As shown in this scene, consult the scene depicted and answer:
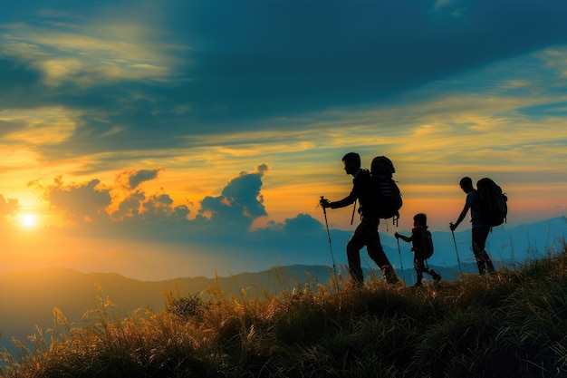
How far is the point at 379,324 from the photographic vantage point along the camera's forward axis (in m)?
9.21

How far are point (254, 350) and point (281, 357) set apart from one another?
0.48 metres

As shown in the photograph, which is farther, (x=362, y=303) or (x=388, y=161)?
(x=388, y=161)

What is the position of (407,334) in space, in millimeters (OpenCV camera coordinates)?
(1707, 2014, 9180)

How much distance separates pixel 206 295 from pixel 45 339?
138 inches

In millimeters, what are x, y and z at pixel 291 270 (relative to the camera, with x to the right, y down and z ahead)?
(143, 1513, 12336)

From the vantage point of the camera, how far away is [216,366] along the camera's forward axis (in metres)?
8.44

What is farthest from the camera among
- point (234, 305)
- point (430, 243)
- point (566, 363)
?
point (430, 243)

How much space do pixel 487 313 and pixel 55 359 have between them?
581 cm

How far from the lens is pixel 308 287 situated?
36.6 feet

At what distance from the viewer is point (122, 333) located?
9367mm

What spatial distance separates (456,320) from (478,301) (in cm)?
120

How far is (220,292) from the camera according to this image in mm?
11484

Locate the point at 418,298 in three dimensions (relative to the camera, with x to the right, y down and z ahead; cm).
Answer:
(211, 172, 1041)

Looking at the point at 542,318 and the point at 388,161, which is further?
the point at 388,161

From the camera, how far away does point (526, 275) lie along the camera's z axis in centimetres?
1043

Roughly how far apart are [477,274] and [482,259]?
3.24 ft

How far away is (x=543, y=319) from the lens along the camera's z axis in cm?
791

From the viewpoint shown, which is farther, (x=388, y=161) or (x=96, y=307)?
(x=388, y=161)

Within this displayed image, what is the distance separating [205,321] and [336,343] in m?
2.79

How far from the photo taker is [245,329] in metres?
9.31

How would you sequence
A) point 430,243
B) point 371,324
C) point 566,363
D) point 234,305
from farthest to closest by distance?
point 430,243, point 234,305, point 371,324, point 566,363

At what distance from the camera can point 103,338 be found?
9.15 metres
